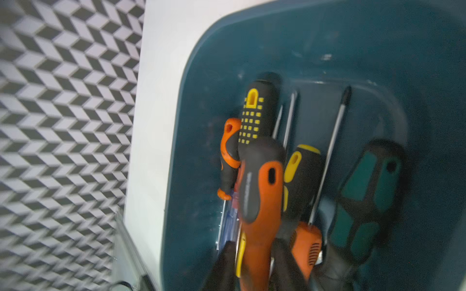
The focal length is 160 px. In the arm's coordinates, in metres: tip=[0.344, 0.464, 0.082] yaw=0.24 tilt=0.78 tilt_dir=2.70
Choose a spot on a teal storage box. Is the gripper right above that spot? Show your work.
Teal storage box: at (389, 47)
Going straight down, the gripper lands at: (286, 214)
Gap right in the image ≈ 0.064 m
Gap up in the image ≈ 0.093 m
Image right, in the arm's axes = (cos(yaw), sin(yaw)) = (cos(0.24), sin(0.24)) = (0.971, 0.238)
Image up, in the arm's axes = (-sin(yaw), cos(yaw)) = (-0.238, 0.971)
Move = gap right · image right + gap up · image up = 0.064 · (0.971, 0.238) + 0.093 · (-0.238, 0.971) = (0.040, 0.106) m
Target = tip + move = (0.344, 0.464) + (0.040, 0.106) = (0.384, 0.570) m
Length of the move = √(0.040² + 0.106²) = 0.113 m
Lined up (within 0.02 m)? 0.113 ≥ 0.02, so no
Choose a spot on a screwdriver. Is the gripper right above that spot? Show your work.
Screwdriver: at (364, 199)
Going straight down, the gripper lands at: (286, 214)
Gap right in the image ≈ 0.055 m
Gap up in the image ≈ 0.027 m
Image right, in the arm's axes = (cos(yaw), sin(yaw)) = (cos(0.24), sin(0.24)) = (0.971, 0.238)
Image up, in the arm's axes = (-sin(yaw), cos(yaw)) = (-0.238, 0.971)
Move = gap right · image right + gap up · image up = 0.055 · (0.971, 0.238) + 0.027 · (-0.238, 0.971) = (0.047, 0.039) m
Target = tip + move = (0.344, 0.464) + (0.047, 0.039) = (0.391, 0.503) m
Length of the move = √(0.047² + 0.039²) = 0.061 m
Lined up (within 0.02 m)? 0.061 ≥ 0.02, so no
